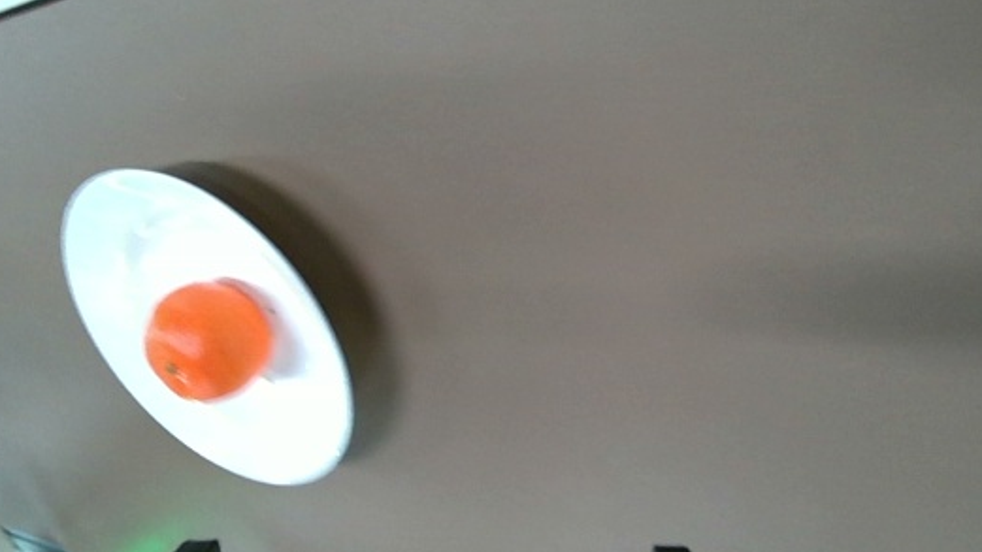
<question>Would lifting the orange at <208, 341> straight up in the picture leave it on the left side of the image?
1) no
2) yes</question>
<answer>2) yes</answer>
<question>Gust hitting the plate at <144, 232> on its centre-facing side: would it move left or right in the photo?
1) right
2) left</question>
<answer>2) left</answer>
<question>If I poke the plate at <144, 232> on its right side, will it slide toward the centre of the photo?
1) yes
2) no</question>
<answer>2) no</answer>
